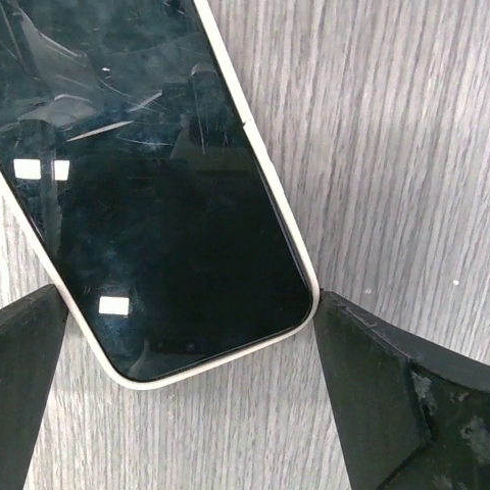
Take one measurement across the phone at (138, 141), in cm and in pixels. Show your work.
Physical span: about 7.4 cm
Edges: (20, 209), (239, 85)
Apparent span = sqrt((239 - 20)^2 + (209 - 85)^2) = 252 px
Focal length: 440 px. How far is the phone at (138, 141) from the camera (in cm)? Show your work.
Distance = focal length * physical span / apparent span = 440 * 7.4 / 252 = 12.9 cm
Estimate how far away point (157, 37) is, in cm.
12.0
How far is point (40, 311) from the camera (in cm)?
12.6
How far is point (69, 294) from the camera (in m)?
0.140
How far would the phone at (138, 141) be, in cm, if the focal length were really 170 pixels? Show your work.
Distance = focal length * physical span / apparent span = 170 * 7.4 / 252 = 5.0 cm
